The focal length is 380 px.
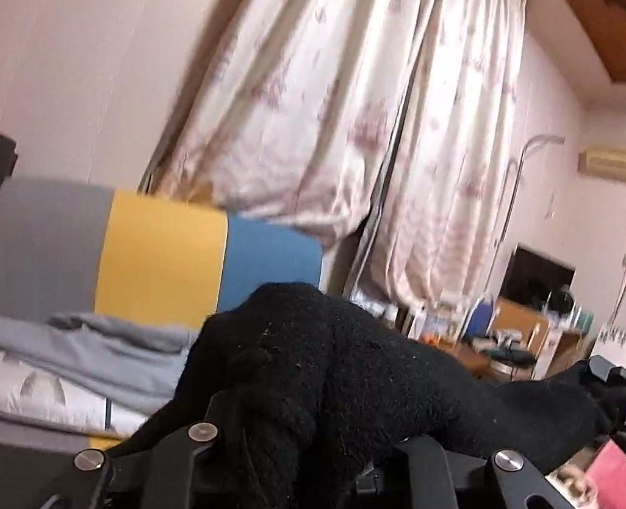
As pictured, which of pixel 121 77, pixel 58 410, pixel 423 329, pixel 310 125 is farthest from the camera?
pixel 423 329

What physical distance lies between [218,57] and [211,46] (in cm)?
12.9

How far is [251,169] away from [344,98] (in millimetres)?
456

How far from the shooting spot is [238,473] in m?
0.07

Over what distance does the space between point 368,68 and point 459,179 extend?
0.76 m

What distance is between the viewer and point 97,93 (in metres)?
1.05

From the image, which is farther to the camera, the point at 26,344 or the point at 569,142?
the point at 569,142

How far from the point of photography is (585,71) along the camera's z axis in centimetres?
228.5

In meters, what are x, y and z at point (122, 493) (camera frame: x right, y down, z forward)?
(-0.040, 0.051, 0.060)

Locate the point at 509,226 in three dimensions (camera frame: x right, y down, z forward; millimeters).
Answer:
(1312, -191, 2248)

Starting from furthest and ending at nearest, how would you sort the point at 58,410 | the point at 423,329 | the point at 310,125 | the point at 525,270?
the point at 525,270, the point at 423,329, the point at 310,125, the point at 58,410

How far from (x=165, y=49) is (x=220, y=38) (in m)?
0.21

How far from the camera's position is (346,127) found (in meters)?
1.40

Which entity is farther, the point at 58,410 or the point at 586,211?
the point at 586,211

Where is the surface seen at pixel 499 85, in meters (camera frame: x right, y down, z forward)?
(1.044, -0.939, 1.746)

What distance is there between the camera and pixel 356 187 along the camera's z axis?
1.49 metres

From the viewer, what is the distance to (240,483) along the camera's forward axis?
70 mm

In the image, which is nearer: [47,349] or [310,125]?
[47,349]

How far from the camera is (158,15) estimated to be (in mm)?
1075

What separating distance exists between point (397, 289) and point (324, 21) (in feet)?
3.91

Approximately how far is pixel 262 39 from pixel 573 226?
3.01m

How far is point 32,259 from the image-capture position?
85.7cm

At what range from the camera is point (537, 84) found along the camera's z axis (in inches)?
84.57
